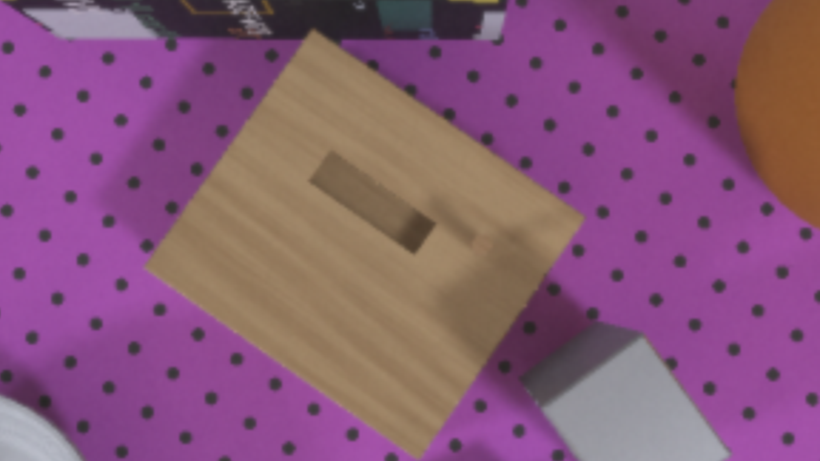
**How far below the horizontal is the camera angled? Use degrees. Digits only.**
87

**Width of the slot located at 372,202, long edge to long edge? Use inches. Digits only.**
0.4

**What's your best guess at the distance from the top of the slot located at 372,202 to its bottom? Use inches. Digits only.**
0.3

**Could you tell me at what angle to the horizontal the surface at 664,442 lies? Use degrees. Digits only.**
0

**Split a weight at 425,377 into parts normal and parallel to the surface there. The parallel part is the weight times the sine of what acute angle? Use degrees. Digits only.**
0

